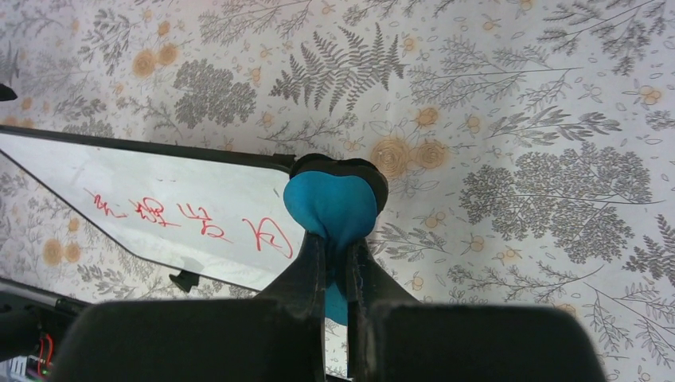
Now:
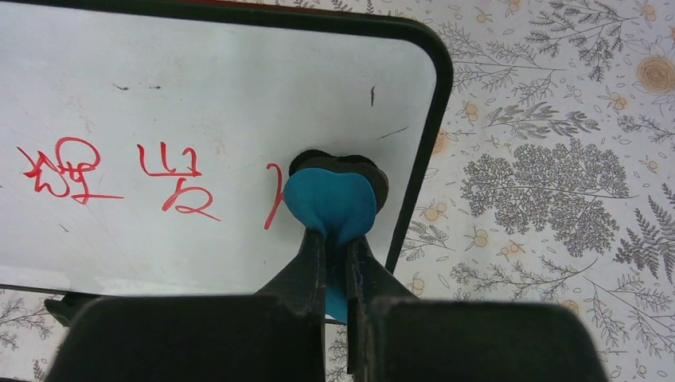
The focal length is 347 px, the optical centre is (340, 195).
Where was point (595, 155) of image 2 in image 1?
[611, 159]
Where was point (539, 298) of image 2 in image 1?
[533, 300]
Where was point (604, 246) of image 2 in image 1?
[613, 253]
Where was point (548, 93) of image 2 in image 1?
[559, 96]
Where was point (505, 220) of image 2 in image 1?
[502, 227]
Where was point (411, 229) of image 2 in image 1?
[413, 235]
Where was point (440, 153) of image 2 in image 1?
[441, 167]
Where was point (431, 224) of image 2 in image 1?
[431, 230]
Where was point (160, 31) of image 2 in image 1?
[168, 162]
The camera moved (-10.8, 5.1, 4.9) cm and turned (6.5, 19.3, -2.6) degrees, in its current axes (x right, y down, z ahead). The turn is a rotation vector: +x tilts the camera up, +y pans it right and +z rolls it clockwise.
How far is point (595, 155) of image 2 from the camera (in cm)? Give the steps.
In image 1: (611, 159)
Lens distortion: small
Without the rotation = (611, 159) rotated by (-6.5, -19.3, 2.6) degrees = (457, 209)
Shift in x = 457 - 595 = -138 px
Pixels from centre = 457 - 340 = 117 px
Depth = (focal length * move right - pixels from centre * move ahead) / shift = (347 * (-10.8) - 117 * 4.9) / (-138) = (-3747.6 - 573.3) / (-138) = -4320.9 / (-138) = 31.3 cm
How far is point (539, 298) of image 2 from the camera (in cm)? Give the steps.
In image 1: (533, 300)
Lens distortion: small
Without the rotation = (533, 300) rotated by (-6.5, -19.3, 2.6) degrees = (399, 336)
Shift in x = 399 - 539 = -140 px
Pixels from centre = 399 - 340 = 59 px
Depth = (focal length * move right - pixels from centre * move ahead) / shift = (347 * (-10.8) - 59 * 4.9) / (-140) = (-3747.6 - 289.1) / (-140) = -4036.7 / (-140) = 28.8 cm
